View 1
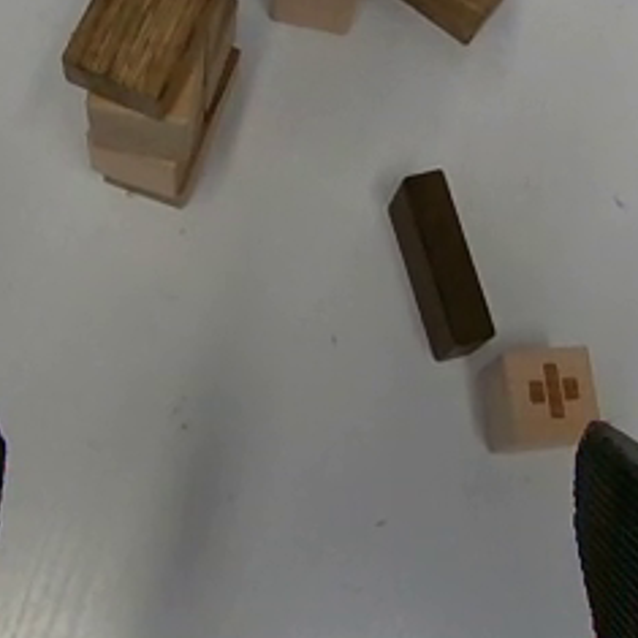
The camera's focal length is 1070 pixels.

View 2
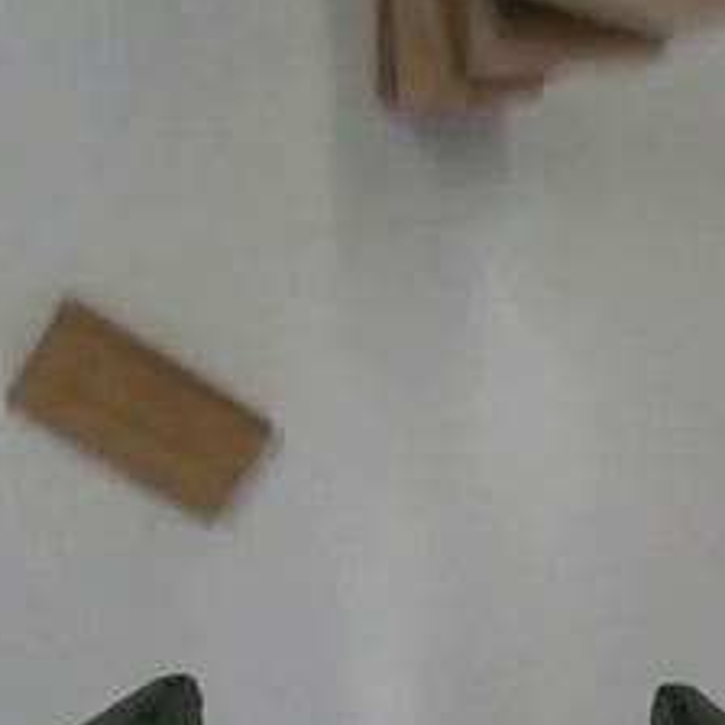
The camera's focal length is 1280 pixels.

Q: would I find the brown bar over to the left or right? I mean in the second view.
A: left
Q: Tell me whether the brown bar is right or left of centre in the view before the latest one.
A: right
